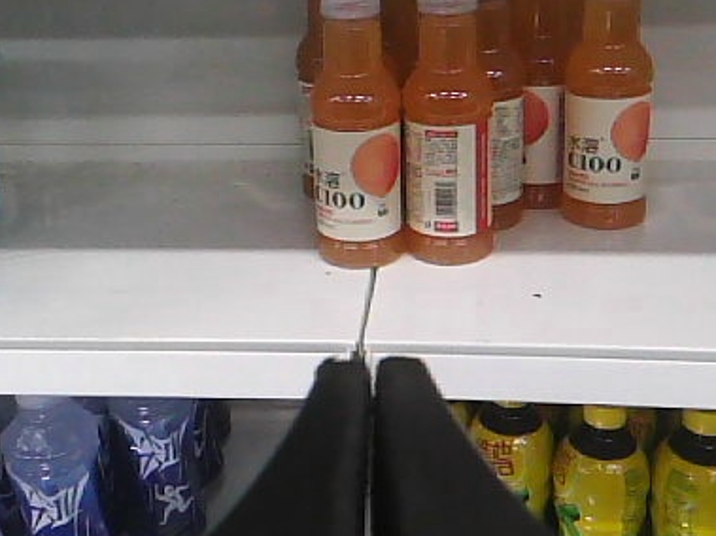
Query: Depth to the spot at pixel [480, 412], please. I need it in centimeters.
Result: 71.9 centimeters
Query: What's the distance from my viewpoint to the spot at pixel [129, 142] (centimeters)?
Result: 90.0 centimeters
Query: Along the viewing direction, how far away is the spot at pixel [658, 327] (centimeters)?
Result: 58.4 centimeters
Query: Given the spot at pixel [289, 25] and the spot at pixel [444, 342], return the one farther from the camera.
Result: The spot at pixel [289, 25]
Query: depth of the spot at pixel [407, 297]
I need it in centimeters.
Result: 63.4 centimeters
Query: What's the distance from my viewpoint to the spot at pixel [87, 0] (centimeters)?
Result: 85.3 centimeters
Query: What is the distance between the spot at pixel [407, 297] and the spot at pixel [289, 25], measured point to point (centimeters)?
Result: 33.4 centimeters
